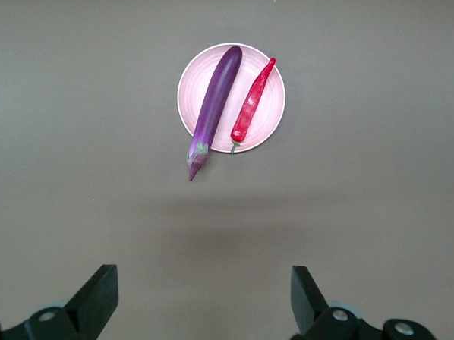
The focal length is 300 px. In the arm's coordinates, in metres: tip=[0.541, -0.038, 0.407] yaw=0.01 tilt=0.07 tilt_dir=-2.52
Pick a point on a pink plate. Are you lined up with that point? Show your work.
Pink plate: at (271, 124)
Going straight down, the gripper lands at: (230, 166)
Gap right in the picture ≈ 0.076 m
Gap up in the picture ≈ 0.080 m
Picture right, in the arm's axes = (cos(yaw), sin(yaw)) = (cos(0.01), sin(0.01)) = (1.000, 0.010)
Picture up, in the arm's axes = (-sin(yaw), cos(yaw)) = (-0.010, 1.000)
Move = gap right × picture right + gap up × picture up = 0.076 × (1.000, 0.010) + 0.080 × (-0.010, 1.000) = (0.075, 0.081) m
New position = tip + move = (0.541, -0.038) + (0.075, 0.081) = (0.616, 0.043) m
Length of the move = √(0.075² + 0.081²) = 0.110 m
Lined up (within 0.02 m)? 0.110 ≥ 0.02, so no
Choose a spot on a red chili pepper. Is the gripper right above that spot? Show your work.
Red chili pepper: at (252, 101)
Going straight down, the gripper lands at: (230, 166)
Gap right in the picture ≈ 0.041 m
Gap up in the picture ≈ 0.121 m
Picture right, in the arm's axes = (cos(yaw), sin(yaw)) = (cos(0.01), sin(0.01)) = (1.000, 0.010)
Picture up, in the arm's axes = (-sin(yaw), cos(yaw)) = (-0.010, 1.000)
Move = gap right × picture right + gap up × picture up = 0.041 × (1.000, 0.010) + 0.121 × (-0.010, 1.000) = (0.040, 0.121) m
New position = tip + move = (0.541, -0.038) + (0.040, 0.121) = (0.581, 0.083) m
Length of the move = √(0.040² + 0.121²) = 0.127 m
Lined up (within 0.02 m)? 0.127 ≥ 0.02, so no
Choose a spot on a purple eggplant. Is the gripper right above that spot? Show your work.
Purple eggplant: at (215, 109)
Going straight down, the gripper lands at: (230, 166)
Gap right in the picture ≈ -0.024 m
Gap up in the picture ≈ 0.107 m
Picture right, in the arm's axes = (cos(yaw), sin(yaw)) = (cos(0.01), sin(0.01)) = (1.000, 0.010)
Picture up, in the arm's axes = (-sin(yaw), cos(yaw)) = (-0.010, 1.000)
Move = gap right × picture right + gap up × picture up = -0.024 × (1.000, 0.010) + 0.107 × (-0.010, 1.000) = (-0.025, 0.107) m
New position = tip + move = (0.541, -0.038) + (-0.025, 0.107) = (0.516, 0.069) m
Length of the move = √((-0.025)² + 0.107²) = 0.110 m
Lined up (within 0.02 m)? 0.110 ≥ 0.02, so no
